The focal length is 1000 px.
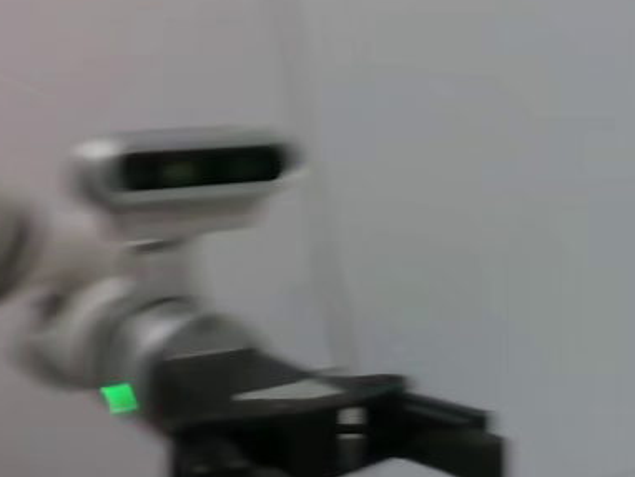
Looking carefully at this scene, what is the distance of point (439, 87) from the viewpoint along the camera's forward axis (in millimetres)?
904

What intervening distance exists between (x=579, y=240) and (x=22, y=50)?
1.693 feet

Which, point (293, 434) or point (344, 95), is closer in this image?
point (293, 434)

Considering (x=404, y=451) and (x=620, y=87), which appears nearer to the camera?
(x=404, y=451)

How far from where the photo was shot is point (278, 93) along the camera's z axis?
875 mm

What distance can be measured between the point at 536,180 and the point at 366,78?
0.601 ft

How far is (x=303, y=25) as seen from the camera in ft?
2.91

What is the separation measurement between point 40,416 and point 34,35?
0.32 meters

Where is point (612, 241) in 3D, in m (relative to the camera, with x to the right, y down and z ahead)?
(0.278, 0.003, 0.934)

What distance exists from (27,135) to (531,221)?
1.471 ft

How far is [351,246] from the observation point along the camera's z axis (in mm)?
915

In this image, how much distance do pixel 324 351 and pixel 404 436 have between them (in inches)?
17.47

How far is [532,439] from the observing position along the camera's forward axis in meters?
0.96

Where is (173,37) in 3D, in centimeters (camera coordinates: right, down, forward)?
(-12.0, -16.9, 86.0)

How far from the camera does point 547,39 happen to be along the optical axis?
2.946ft

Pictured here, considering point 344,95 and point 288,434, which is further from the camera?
point 344,95

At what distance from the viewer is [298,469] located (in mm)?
448

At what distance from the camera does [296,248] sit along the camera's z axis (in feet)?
2.95

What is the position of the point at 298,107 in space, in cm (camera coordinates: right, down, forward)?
(-1.6, -11.4, 87.8)

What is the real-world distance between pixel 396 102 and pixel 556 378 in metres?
0.31

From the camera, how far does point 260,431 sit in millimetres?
449
